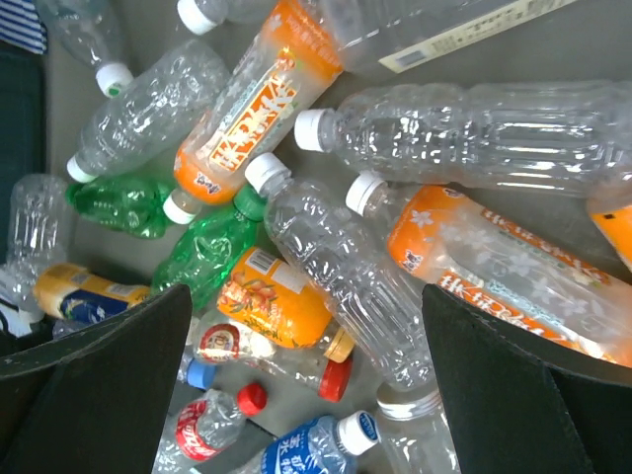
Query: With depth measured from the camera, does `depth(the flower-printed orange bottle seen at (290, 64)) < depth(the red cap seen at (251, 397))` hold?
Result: yes
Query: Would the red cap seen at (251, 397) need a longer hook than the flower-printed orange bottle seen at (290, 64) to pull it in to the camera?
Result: yes
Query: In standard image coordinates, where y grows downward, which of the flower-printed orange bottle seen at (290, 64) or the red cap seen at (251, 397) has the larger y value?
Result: the red cap
